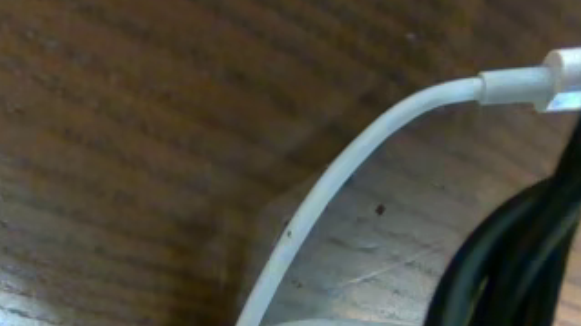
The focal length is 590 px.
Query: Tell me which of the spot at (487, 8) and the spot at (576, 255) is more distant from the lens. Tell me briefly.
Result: The spot at (576, 255) is the farther one.
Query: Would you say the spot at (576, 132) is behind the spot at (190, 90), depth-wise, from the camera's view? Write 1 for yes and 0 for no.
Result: 1
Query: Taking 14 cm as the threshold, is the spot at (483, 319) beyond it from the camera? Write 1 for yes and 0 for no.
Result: 0
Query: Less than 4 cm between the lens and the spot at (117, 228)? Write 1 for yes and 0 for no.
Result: 0
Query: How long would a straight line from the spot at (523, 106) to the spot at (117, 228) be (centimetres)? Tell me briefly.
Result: My estimate is 6.1 cm.
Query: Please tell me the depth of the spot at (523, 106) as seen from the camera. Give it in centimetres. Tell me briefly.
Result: Roughly 9.1 cm.
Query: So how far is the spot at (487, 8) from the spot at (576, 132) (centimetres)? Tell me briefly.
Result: 2.6 cm
